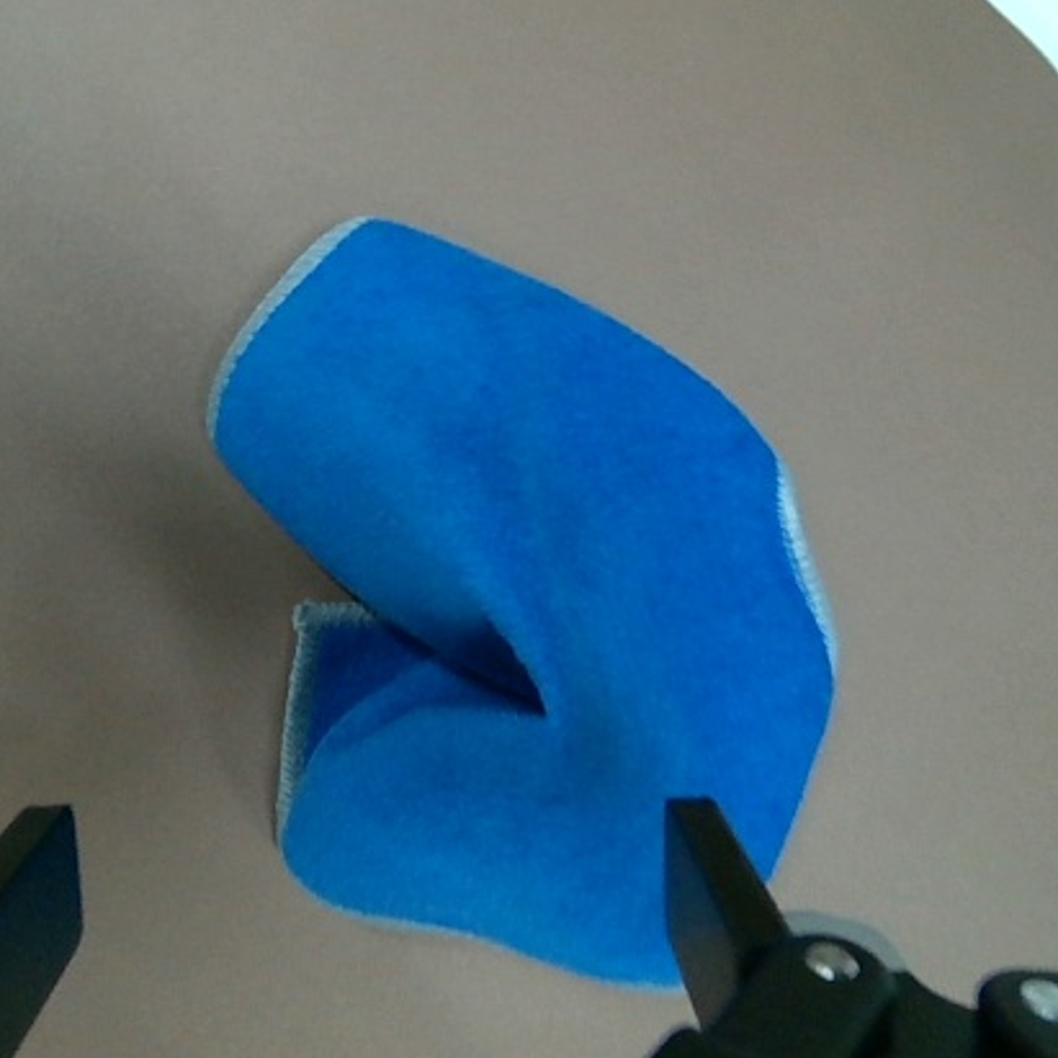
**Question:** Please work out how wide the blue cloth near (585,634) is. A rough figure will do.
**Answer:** 14 cm

